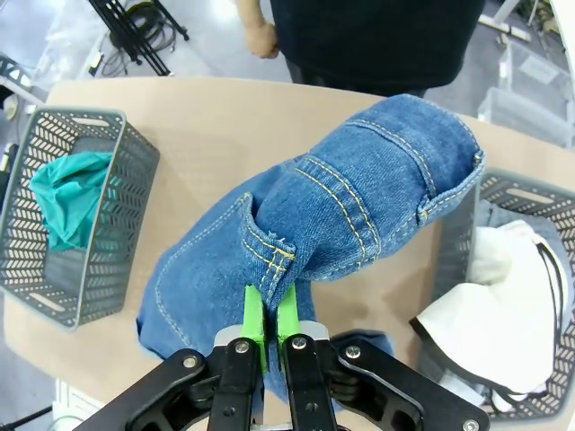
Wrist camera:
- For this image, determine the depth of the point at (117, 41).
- approximately 1485 mm
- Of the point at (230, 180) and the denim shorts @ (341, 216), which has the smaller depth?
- the denim shorts @ (341, 216)
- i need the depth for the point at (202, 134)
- approximately 490 mm
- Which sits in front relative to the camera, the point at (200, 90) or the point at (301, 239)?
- the point at (301, 239)
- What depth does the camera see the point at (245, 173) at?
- approximately 474 mm
